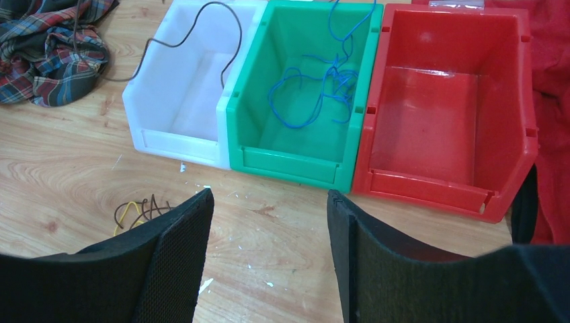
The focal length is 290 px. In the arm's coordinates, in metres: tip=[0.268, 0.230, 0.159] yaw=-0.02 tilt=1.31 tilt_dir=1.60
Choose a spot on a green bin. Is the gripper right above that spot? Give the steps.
Green bin: pixel (317, 165)
Spot straight below the gripper: (305, 244)
Error right in the picture ~ 0.018 m
Error up in the picture ~ 0.062 m
Picture right, in the arm's axes = (cos(yaw), sin(yaw)) = (cos(-0.02), sin(-0.02)) = (1.000, -0.020)
Picture up, in the arm's axes = (-sin(yaw), cos(yaw)) = (0.020, 1.000)
Move = error right * picture right + error up * picture up = 0.018 * (1.000, -0.020) + 0.062 * (0.020, 1.000) = (0.019, 0.062) m
Goal = tip + move = (0.268, 0.230) + (0.019, 0.062) = (0.287, 0.292) m
Distance to move = sqrt(0.019**2 + 0.062**2) = 0.065 m
Lined up (within 0.02 m)? 0.065 >= 0.02, so no
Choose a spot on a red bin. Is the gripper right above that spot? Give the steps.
Red bin: pixel (448, 151)
Spot straight below the gripper: (305, 244)
Error right in the picture ~ 0.146 m
Error up in the picture ~ 0.086 m
Picture right, in the arm's axes = (cos(yaw), sin(yaw)) = (cos(-0.02), sin(-0.02)) = (1.000, -0.020)
Picture up, in the arm's axes = (-sin(yaw), cos(yaw)) = (0.020, 1.000)
Move = error right * picture right + error up * picture up = 0.146 * (1.000, -0.020) + 0.086 * (0.020, 1.000) = (0.148, 0.083) m
Goal = tip + move = (0.268, 0.230) + (0.148, 0.083) = (0.416, 0.313) m
Distance to move = sqrt(0.148**2 + 0.083**2) = 0.170 m
Lined up (within 0.02 m)? 0.170 >= 0.02, so no
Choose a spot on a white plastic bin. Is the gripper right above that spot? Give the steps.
White plastic bin: pixel (175, 97)
Spot straight below the gripper: (305, 244)
Error right in the picture ~ -0.157 m
Error up in the picture ~ 0.179 m
Picture right, in the arm's axes = (cos(yaw), sin(yaw)) = (cos(-0.02), sin(-0.02)) = (1.000, -0.020)
Picture up, in the arm's axes = (-sin(yaw), cos(yaw)) = (0.020, 1.000)
Move = error right * picture right + error up * picture up = -0.157 * (1.000, -0.020) + 0.179 * (0.020, 1.000) = (-0.153, 0.182) m
Goal = tip + move = (0.268, 0.230) + (-0.153, 0.182) = (0.115, 0.412) m
Distance to move = sqrt((-0.153)**2 + 0.182**2) = 0.238 m
Lined up (within 0.02 m)? 0.238 >= 0.02, so no
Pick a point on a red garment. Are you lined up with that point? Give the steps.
Red garment: pixel (552, 173)
Spot straight below the gripper: (305, 244)
Error right in the picture ~ 0.209 m
Error up in the picture ~ 0.046 m
Picture right, in the arm's axes = (cos(yaw), sin(yaw)) = (cos(-0.02), sin(-0.02)) = (1.000, -0.020)
Picture up, in the arm's axes = (-sin(yaw), cos(yaw)) = (0.020, 1.000)
Move = error right * picture right + error up * picture up = 0.209 * (1.000, -0.020) + 0.046 * (0.020, 1.000) = (0.210, 0.042) m
Goal = tip + move = (0.268, 0.230) + (0.210, 0.042) = (0.478, 0.272) m
Distance to move = sqrt(0.210**2 + 0.042**2) = 0.214 m
Lined up (within 0.02 m)? 0.214 >= 0.02, so no
